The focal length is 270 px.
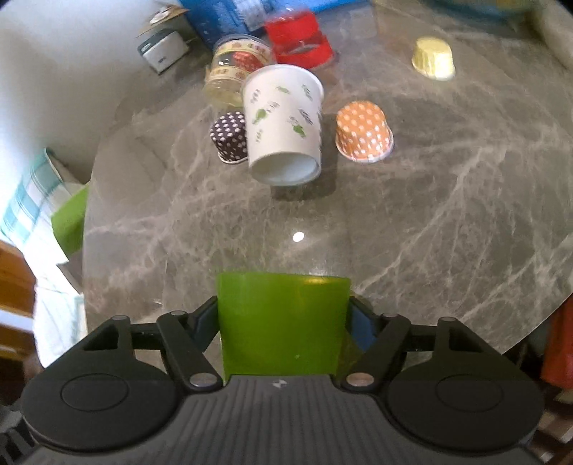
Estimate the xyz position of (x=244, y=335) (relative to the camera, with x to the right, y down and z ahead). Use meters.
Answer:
(-0.017, 0.040, 0.108)

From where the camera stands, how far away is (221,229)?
227 mm

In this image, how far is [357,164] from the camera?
0.203 meters

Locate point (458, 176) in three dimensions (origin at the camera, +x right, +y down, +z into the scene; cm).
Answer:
(13.4, -4.9, 17.0)

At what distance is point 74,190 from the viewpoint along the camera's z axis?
59.9cm

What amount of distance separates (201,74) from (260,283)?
0.400 meters

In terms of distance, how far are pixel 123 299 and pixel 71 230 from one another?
0.283 meters

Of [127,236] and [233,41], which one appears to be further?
[127,236]

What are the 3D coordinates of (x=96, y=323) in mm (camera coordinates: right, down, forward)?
(-225, 99, 250)

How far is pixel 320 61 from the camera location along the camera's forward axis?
259mm

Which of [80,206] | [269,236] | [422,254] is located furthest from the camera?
[80,206]

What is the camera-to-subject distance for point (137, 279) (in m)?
0.245

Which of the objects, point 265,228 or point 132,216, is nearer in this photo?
point 265,228

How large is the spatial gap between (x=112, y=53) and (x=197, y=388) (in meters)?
0.751

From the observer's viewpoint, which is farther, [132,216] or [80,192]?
[80,192]

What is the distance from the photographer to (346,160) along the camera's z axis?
208 millimetres

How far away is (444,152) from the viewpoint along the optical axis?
18.0 centimetres

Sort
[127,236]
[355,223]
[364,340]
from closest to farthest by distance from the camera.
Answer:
[364,340] → [355,223] → [127,236]

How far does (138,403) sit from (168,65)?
1.928 feet

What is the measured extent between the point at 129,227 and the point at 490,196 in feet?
1.186

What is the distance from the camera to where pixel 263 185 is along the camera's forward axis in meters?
0.228

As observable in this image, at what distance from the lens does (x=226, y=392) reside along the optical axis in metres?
0.053

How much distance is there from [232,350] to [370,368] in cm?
7.0
